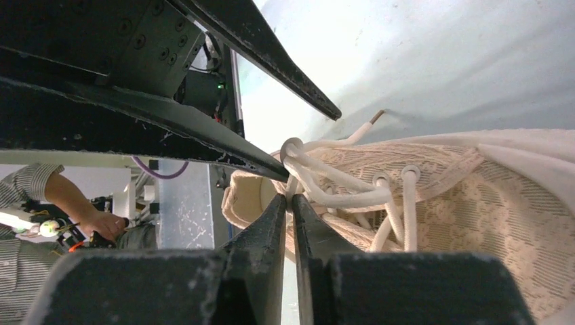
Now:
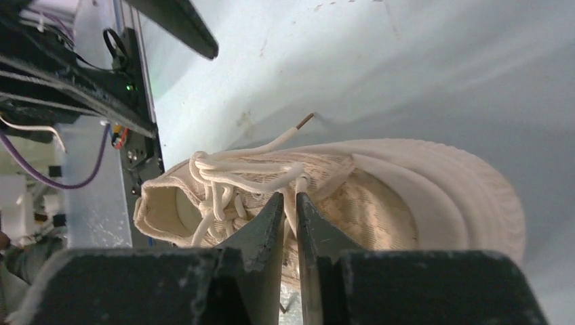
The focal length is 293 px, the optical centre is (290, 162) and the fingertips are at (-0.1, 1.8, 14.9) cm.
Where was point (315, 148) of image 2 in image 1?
[427, 138]
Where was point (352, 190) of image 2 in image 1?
[472, 189]
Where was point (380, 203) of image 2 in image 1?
[519, 206]
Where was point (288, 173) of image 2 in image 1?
[392, 165]
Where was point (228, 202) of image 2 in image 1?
[317, 194]
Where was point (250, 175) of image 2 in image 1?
[346, 166]
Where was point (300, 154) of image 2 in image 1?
[408, 145]
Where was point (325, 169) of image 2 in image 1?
[442, 161]
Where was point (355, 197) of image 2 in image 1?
[476, 198]
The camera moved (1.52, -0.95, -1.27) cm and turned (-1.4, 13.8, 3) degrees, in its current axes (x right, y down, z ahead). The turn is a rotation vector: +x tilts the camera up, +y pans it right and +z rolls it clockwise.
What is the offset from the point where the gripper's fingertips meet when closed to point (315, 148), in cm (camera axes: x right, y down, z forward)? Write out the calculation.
In image 1: (427, 138)
Lens distortion: small
Corrected for the turn = (427, 138) rotated by (1.4, -13.8, -3) degrees = (347, 128)
Disparity in x = 347 − 315 = 32 px
Pixels from centre = 347 − 290 = 57 px
Depth = (focal length × move right − pixels from centre × move ahead) ÷ disparity = (293 × 1.52 − 57 × (-1.27)) ÷ 32 = (445.36 − (-72.39)) ÷ 32 = 517.75 ÷ 32 = 16.2 cm
Right of the camera = (x − centre x) × depth ÷ focal length = (315 − 290) × 16.2 ÷ 293 = 1.4 cm
Down from the camera = (y − centre y) × depth ÷ focal length = (148 − 162) × 16.2 ÷ 293 = -0.8 cm
From the fingertips = (right, down, depth) − fingertips = (1.4, -0.8, 16.2) − (-0.1, 1.8, 14.9) = (1.5, -2.6, 1.3) cm
If I closed now, would that point be between the fingertips? no
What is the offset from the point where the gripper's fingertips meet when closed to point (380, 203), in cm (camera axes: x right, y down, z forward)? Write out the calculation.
In image 1: (519, 206)
Lens distortion: small
Corrected for the turn = (519, 206) rotated by (1.4, -13.8, -3) degrees = (423, 185)
Disparity in x = 423 − 380 = 43 px
Pixels from centre = 423 − 290 = 133 px
Depth = (focal length × move right − pixels from centre × move ahead) ÷ disparity = (293 × 1.52 − 133 × (-1.27)) ÷ 43 = (445.36 − (-168.91)) ÷ 43 = 614.27 ÷ 43 = 14.3 cm
Right of the camera = (x − centre x) × depth ÷ focal length = (380 − 290) × 14.3 ÷ 293 = 4.4 cm
Down from the camera = (y − centre y) × depth ÷ focal length = (203 − 162) × 14.3 ÷ 293 = 2.0 cm
From the fingertips = (right, down, depth) − fingertips = (4.4, 2.0, 14.3) − (-0.1, 1.8, 14.9) = (4.5, 0.2, -0.6) cm
If I closed now, would that point be between the fingertips? maybe
